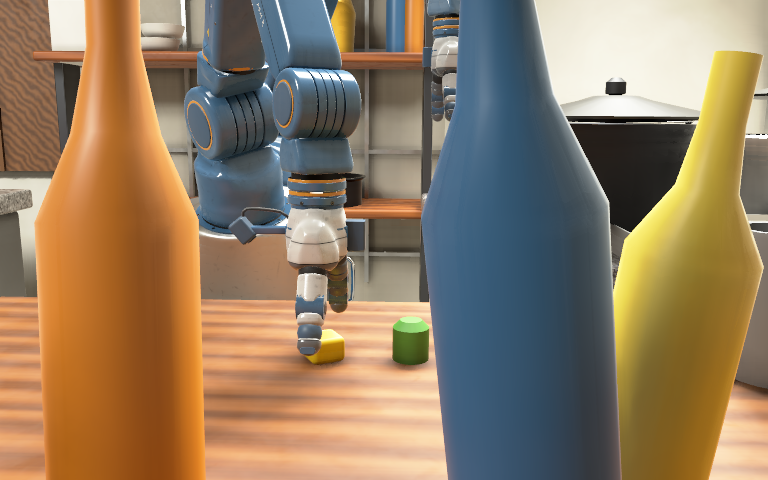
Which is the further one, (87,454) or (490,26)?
(87,454)

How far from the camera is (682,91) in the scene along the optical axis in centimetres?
279.1

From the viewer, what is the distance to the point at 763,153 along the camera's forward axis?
5.033 feet

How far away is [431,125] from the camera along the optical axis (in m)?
2.471

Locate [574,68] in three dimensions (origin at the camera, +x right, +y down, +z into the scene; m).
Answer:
(0.801, -0.721, 2.786)

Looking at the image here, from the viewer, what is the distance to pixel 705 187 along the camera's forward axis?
1.269 feet

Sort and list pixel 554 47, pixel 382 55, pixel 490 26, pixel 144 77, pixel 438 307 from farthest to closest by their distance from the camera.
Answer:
1. pixel 554 47
2. pixel 382 55
3. pixel 144 77
4. pixel 438 307
5. pixel 490 26

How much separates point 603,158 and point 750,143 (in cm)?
36.8

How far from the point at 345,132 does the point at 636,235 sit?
33.7 centimetres

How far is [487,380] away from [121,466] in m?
0.210

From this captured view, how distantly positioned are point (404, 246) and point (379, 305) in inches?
74.21

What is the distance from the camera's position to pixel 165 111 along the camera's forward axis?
8.971ft

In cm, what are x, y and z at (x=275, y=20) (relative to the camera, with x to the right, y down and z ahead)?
(-10.7, -21.7, 65.6)

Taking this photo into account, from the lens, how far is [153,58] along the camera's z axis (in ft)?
7.727

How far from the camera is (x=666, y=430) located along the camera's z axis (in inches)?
15.50

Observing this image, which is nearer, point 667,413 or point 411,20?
point 667,413

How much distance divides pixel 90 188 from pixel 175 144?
2.535m

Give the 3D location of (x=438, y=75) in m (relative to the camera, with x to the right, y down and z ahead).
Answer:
(0.090, -0.273, 1.098)

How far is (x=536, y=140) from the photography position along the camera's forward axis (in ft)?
0.897

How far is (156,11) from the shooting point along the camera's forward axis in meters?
2.663

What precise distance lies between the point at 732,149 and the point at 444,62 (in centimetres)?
71.2

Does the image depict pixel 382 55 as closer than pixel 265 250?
No

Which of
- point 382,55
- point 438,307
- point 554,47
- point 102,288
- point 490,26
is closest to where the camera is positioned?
point 490,26
